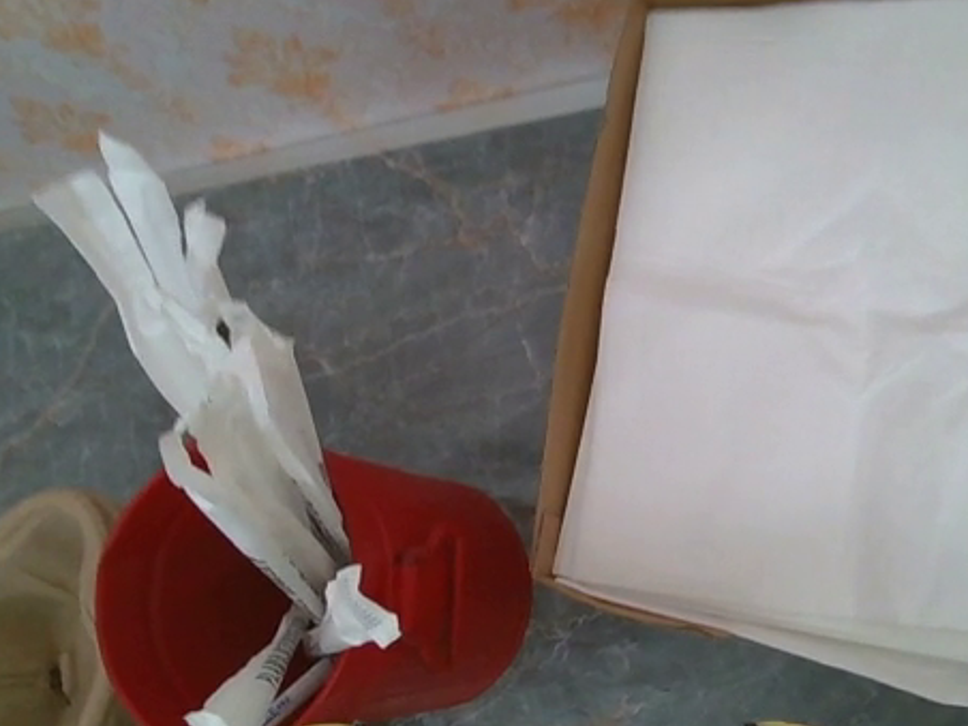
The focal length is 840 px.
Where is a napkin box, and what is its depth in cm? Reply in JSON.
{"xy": [906, 324], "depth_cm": 24.5}
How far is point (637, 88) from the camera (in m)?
0.291
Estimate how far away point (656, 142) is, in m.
0.284
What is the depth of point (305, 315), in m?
0.393
